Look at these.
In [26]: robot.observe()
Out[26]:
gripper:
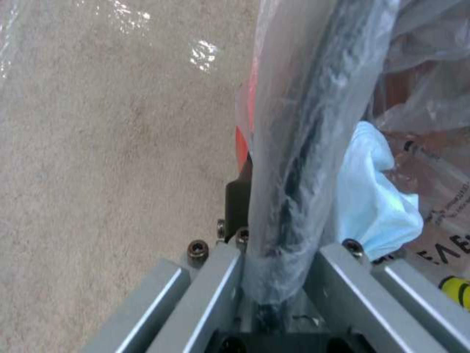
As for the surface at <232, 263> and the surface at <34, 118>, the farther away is the surface at <34, 118>.
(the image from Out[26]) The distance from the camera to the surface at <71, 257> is 15.6 inches.
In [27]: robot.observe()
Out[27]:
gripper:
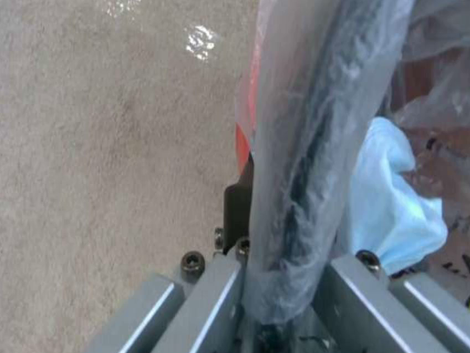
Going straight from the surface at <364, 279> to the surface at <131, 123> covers 16.6 inches.
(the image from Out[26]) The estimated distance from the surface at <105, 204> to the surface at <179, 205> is 5.1 inches.
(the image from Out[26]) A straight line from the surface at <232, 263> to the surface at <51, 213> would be 17.1 inches long.
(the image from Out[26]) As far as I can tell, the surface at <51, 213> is 15.5 inches from the camera.
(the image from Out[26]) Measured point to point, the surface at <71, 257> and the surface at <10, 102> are 8.8 inches apart.
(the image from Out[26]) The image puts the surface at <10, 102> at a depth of 15.8 inches.
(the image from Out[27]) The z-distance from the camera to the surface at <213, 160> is 17.7 inches.
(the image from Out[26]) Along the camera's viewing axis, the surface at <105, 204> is 16.4 inches out.
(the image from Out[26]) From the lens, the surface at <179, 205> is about 17.3 inches away.
